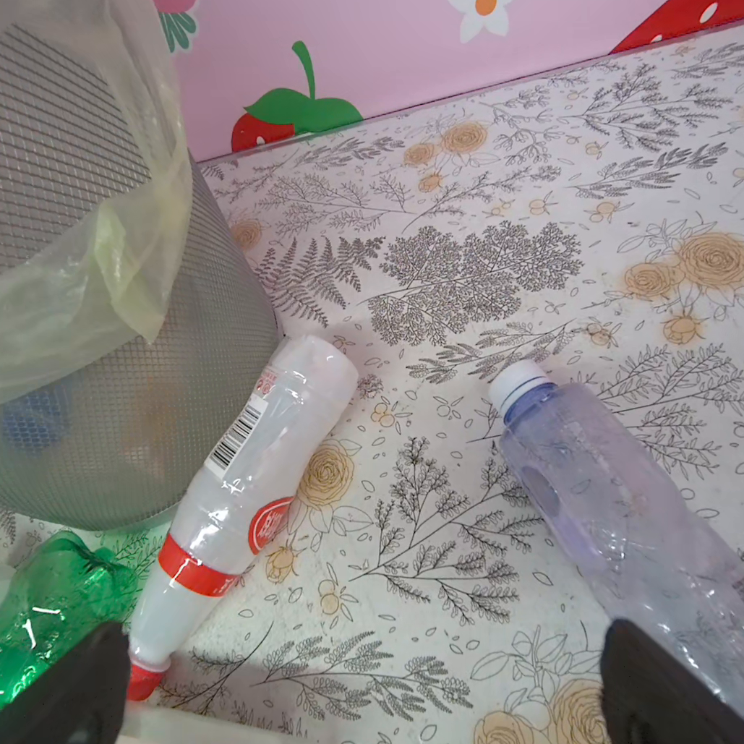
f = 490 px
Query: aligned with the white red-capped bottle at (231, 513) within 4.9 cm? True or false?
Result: false
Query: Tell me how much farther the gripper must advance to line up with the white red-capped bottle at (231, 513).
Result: That'd be 0.141 m.
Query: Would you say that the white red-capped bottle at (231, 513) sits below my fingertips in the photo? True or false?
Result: False.
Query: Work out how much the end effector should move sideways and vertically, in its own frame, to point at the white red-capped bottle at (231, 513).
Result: You'd move 0.069 m left and 0.092 m down.
